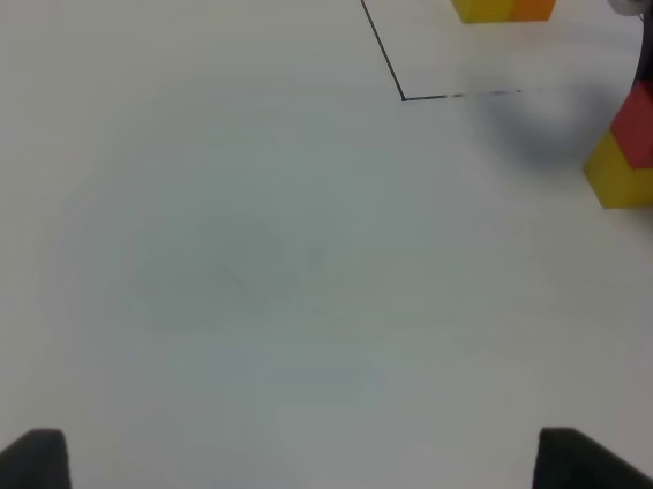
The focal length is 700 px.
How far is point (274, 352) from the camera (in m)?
0.383
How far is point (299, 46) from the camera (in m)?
0.539
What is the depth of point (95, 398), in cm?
36.5
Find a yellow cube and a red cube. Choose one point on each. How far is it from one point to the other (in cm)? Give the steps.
Yellow cube: pixel (621, 185), depth ≈ 44.1 cm
Red cube: pixel (633, 120), depth ≈ 42.2 cm
Gap across the image ≈ 3.6 cm
Depth gap = 44.1 - 42.2 = 1.9 cm
Straight-line distance = sqrt(gap across the image^2 + depth gap^2) = sqrt(3.6^2 + 1.9^2) = 4.1 cm
